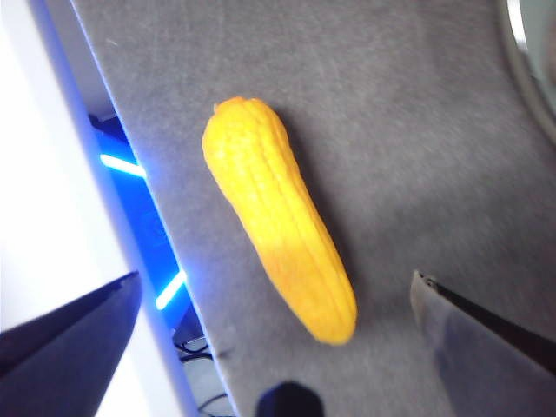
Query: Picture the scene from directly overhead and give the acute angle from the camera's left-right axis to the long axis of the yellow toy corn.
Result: ~64 degrees.
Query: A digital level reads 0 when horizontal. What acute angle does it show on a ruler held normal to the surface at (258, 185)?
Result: ~85 degrees.
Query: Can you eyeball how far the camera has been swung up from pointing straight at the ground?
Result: ~4 degrees.
